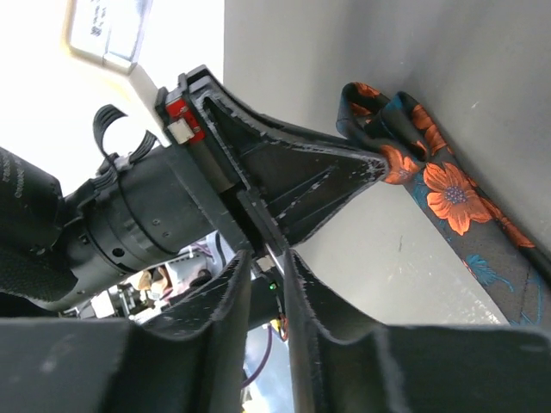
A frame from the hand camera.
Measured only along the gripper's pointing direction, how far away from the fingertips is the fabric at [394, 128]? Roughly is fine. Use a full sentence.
To be level with the fabric at [394, 128], the gripper must still advance 8cm.
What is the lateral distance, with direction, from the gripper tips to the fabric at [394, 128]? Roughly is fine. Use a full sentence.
The left-right offset of the fabric at [394, 128] with respect to the end effector is 7cm to the right.
